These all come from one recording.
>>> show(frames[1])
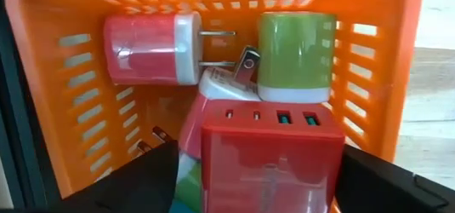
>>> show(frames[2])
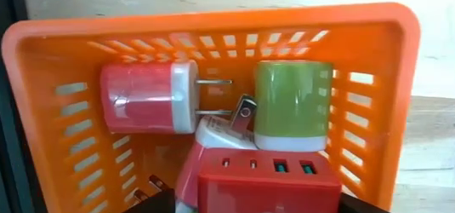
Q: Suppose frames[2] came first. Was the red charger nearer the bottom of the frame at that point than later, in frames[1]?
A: yes
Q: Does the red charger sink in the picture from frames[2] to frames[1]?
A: no
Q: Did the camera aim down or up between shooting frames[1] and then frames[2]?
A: up
